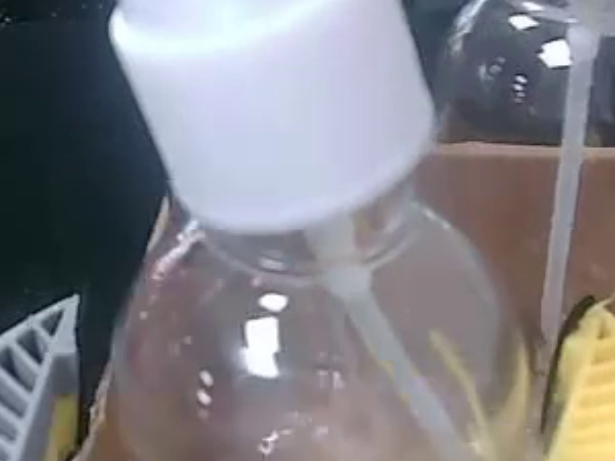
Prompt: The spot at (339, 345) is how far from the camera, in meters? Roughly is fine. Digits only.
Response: 0.10

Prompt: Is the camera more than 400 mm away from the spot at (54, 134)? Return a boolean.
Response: False

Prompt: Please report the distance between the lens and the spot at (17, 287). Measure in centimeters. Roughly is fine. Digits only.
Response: 25

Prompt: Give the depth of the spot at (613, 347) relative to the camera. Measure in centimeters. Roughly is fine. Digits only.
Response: 12

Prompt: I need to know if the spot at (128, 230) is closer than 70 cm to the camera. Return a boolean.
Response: True

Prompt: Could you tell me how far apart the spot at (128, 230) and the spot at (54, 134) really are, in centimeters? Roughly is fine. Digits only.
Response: 5

